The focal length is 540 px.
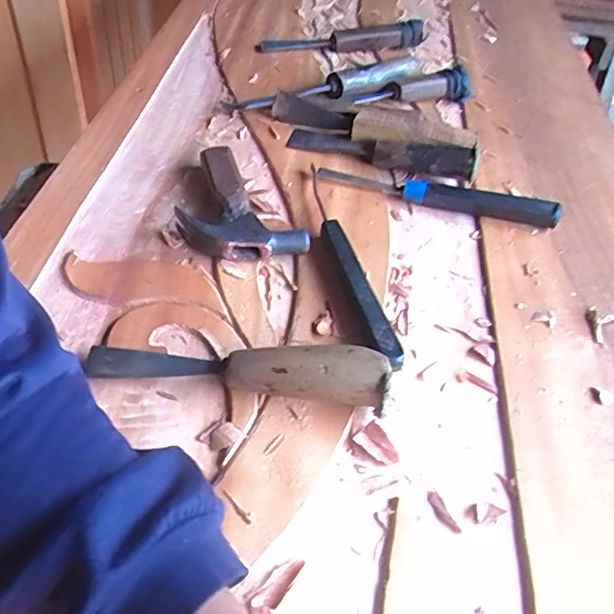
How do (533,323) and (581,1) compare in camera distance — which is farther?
(581,1)

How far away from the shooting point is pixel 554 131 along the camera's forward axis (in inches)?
24.21

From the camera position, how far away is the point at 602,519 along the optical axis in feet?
1.094

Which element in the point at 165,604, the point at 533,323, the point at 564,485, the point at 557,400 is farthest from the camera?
the point at 533,323

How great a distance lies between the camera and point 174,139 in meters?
0.569

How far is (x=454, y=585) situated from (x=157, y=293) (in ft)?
0.942

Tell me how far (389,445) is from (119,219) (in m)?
0.304

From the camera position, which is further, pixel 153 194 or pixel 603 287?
pixel 153 194

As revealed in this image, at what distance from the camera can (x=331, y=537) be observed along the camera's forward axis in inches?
12.48

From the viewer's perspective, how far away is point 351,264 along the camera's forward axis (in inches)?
17.26

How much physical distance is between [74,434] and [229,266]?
0.214m

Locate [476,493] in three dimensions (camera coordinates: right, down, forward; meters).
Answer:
(0.107, 0.117, 0.342)

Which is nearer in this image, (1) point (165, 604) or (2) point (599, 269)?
(1) point (165, 604)

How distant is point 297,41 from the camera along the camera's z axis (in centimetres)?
70.3

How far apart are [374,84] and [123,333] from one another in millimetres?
421

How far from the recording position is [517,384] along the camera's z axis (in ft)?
1.296

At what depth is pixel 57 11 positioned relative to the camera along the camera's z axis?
48.53 inches

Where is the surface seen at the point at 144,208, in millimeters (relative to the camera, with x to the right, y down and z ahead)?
(-149, -90, 498)

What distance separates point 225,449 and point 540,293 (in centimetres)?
28.8

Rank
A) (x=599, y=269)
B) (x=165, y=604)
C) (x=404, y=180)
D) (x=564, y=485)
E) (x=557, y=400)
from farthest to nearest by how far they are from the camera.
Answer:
(x=404, y=180) → (x=599, y=269) → (x=557, y=400) → (x=564, y=485) → (x=165, y=604)

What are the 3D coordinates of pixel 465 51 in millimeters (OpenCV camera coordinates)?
(225, -362, 770)

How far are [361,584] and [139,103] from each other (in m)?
0.530

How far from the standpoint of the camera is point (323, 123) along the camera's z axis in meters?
0.583
